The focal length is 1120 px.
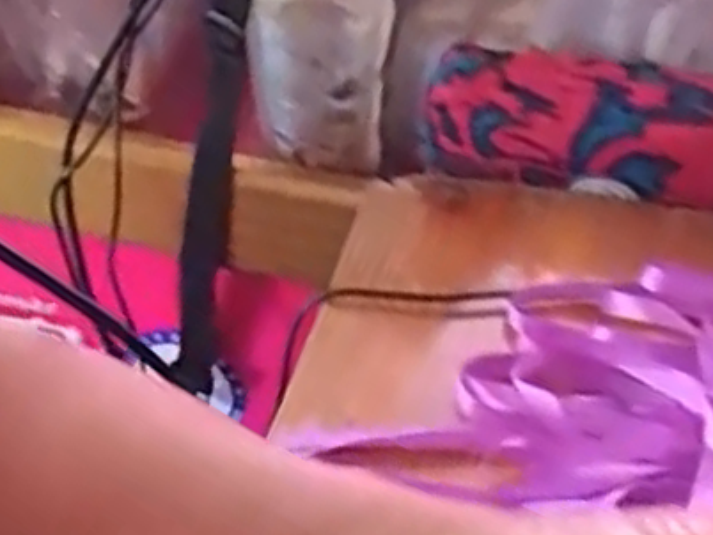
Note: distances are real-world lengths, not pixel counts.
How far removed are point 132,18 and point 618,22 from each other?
0.837 ft

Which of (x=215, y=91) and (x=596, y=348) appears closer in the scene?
(x=596, y=348)

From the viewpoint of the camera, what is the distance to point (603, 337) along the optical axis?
1.449ft

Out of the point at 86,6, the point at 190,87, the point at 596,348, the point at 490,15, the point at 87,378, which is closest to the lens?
the point at 87,378

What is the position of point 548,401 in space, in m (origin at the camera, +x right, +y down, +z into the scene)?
(0.071, 0.049, 0.414)

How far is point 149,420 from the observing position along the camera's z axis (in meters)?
0.328

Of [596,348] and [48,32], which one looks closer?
[596,348]

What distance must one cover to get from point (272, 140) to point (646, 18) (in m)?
0.221

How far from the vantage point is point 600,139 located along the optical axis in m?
0.562

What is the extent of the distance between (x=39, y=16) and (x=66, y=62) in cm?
3.1

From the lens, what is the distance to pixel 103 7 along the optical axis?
673mm

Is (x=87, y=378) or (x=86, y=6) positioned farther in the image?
(x=86, y=6)

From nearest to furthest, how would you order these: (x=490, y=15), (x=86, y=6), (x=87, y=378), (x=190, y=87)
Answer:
1. (x=87, y=378)
2. (x=490, y=15)
3. (x=86, y=6)
4. (x=190, y=87)

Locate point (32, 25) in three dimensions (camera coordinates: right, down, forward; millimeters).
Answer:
(-198, -148, 687)

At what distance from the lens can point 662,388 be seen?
1.387 feet

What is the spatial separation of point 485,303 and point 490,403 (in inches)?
2.94

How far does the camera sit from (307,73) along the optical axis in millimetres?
644

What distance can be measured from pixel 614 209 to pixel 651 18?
0.101 meters

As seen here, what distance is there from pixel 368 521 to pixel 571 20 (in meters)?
0.407

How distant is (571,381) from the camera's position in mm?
440

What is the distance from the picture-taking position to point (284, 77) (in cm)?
65.0

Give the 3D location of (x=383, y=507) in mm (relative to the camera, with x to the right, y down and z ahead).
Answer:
(7, 61, 283)

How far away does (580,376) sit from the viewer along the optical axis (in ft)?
1.438
